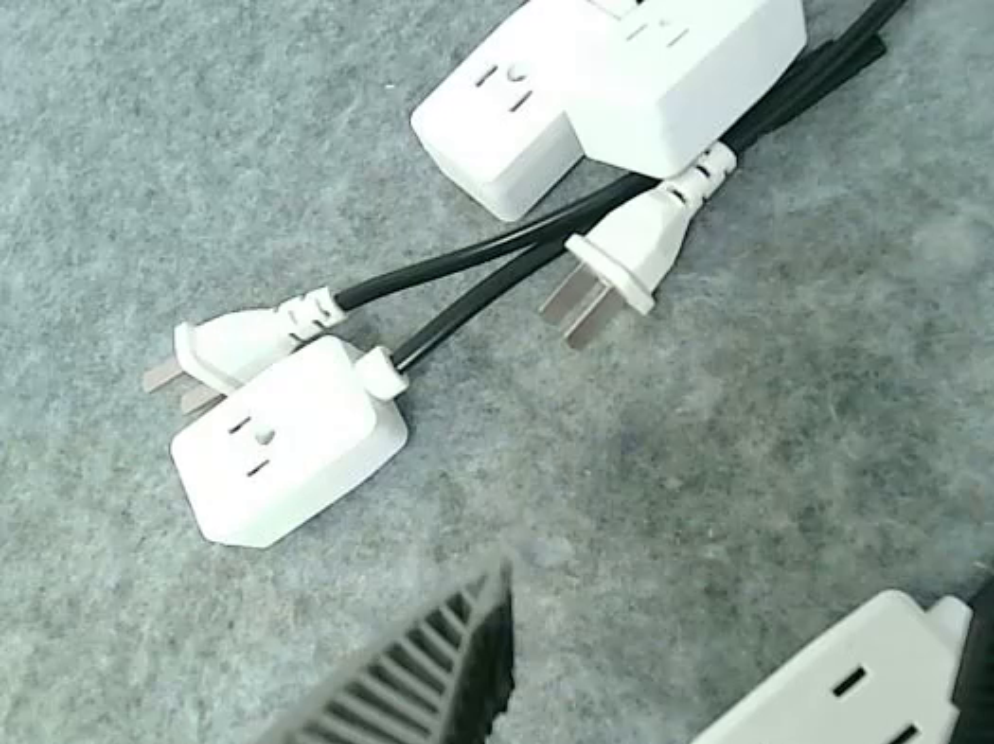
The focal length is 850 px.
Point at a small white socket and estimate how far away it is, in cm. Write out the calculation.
Pixel: (290, 442)
Edges: (191, 507), (396, 371)
Span in the image = √((396 − 191)² + (507 − 371)²) = 246 px
True span ≈ 5.5 cm
Depth = focal length × true span ÷ span in the image = 850 × 5.5 ÷ 246 = 19.0 cm
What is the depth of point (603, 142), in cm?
17.8
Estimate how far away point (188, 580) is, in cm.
21.0
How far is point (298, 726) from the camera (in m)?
0.092
